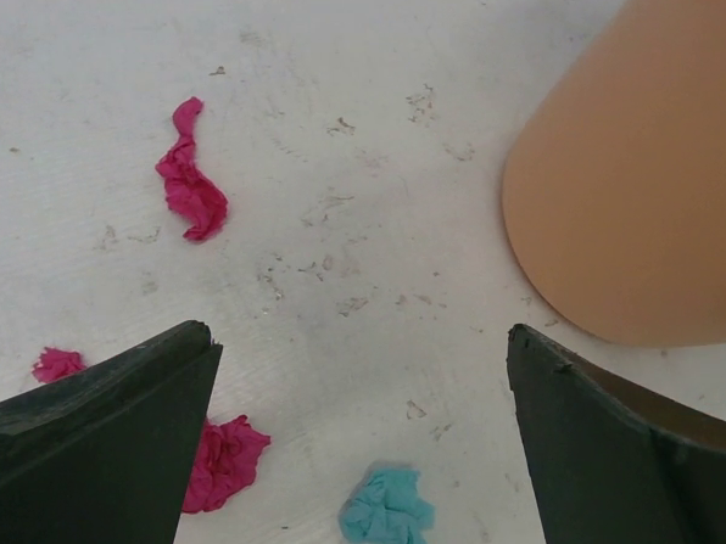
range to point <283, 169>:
36.7 cm
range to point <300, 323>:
33.8 cm
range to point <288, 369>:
32.8 cm
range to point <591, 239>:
29.4 cm
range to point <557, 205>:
31.4 cm
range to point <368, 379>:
33.7 cm
